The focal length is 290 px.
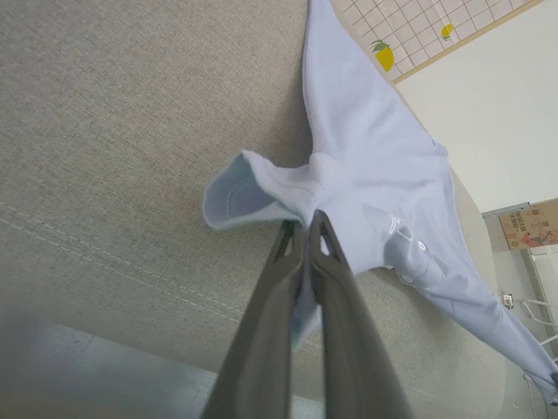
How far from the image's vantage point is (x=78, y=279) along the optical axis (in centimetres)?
16.6

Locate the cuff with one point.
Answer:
(250, 192)

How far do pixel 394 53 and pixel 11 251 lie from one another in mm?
1078

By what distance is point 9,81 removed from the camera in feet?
0.481

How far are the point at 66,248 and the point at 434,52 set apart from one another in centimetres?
108.7

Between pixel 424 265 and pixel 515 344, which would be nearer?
pixel 424 265

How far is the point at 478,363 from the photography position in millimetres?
464

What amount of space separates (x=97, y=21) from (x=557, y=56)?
138.9cm

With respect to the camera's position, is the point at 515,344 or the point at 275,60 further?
the point at 515,344

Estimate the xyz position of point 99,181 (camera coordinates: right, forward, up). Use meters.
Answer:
(-0.105, 0.169, 0.017)

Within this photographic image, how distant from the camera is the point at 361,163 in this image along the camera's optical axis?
31.9cm

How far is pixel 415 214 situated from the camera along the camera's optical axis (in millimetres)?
376

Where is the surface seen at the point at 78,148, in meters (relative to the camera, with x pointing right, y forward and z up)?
(-0.114, 0.163, 0.035)

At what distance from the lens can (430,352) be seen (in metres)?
0.371

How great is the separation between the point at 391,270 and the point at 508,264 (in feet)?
8.764

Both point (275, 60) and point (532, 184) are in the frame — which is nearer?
point (275, 60)

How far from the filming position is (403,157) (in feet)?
1.324

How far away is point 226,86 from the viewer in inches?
8.93
